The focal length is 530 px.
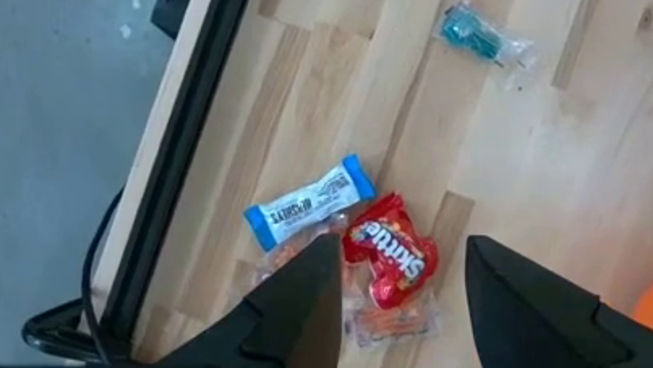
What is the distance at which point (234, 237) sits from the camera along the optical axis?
0.40m

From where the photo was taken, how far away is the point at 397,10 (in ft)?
1.23

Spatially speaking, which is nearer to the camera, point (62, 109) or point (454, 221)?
point (454, 221)

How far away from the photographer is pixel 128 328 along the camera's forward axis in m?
0.40

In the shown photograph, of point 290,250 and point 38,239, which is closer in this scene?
point 290,250

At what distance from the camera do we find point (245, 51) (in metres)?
0.39

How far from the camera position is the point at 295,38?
38.6cm

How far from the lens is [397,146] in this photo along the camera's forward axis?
1.247 feet

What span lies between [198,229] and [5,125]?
3.834 ft

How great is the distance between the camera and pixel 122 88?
1271mm

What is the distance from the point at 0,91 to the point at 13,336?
603 mm

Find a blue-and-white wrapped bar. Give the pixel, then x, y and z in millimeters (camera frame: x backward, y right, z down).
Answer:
(307, 206), at (-375, -13, 16)

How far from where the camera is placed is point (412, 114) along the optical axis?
1.239 ft

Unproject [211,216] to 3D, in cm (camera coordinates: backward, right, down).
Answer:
(-40.0, -8.5, 2.4)

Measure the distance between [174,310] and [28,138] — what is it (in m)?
1.12

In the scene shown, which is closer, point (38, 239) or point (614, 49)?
point (614, 49)

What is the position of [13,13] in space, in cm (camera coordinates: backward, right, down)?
(-131.2, -76.5, -41.8)

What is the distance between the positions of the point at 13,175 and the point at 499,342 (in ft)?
4.84
